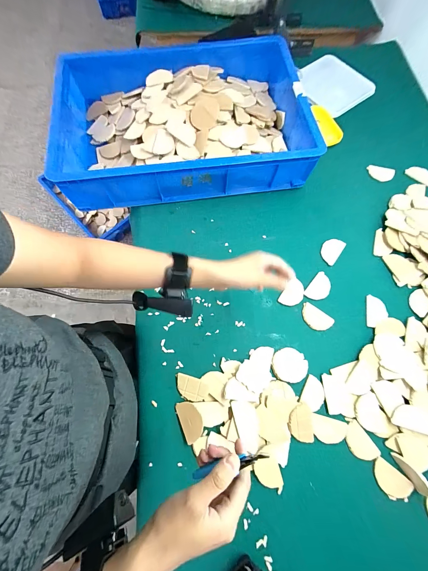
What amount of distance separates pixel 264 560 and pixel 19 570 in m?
0.415

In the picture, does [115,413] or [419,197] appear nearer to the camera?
[115,413]

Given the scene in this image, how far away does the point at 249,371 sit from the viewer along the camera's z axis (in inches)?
18.41

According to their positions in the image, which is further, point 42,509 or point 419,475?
point 419,475

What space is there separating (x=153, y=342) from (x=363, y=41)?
139.1 cm

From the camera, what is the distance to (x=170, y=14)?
93.8 centimetres

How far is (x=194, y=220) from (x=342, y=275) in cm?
37.9

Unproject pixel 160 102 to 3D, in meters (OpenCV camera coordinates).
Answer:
(-0.138, -0.472, 0.615)

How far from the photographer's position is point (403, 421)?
441 millimetres

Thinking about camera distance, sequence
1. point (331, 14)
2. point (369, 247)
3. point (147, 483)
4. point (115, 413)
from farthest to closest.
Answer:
point (331, 14), point (369, 247), point (147, 483), point (115, 413)

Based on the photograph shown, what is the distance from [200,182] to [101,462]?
0.559 m

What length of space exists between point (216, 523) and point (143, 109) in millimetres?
832

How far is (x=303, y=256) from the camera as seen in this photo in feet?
1.870

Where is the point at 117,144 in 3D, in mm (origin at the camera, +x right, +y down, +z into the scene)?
(-256, -373, 633)

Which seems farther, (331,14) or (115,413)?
(331,14)

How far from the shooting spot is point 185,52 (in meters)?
0.651

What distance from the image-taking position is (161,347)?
19.43 inches

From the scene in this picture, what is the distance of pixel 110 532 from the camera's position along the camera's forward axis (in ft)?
0.804

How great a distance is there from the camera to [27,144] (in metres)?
1.803

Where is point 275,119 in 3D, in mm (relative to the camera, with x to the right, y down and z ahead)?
(177, -475, 680)

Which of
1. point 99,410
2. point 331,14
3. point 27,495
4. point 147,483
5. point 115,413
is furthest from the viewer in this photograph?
point 331,14

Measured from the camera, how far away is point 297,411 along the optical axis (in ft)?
1.487

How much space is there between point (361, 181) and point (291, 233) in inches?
10.77
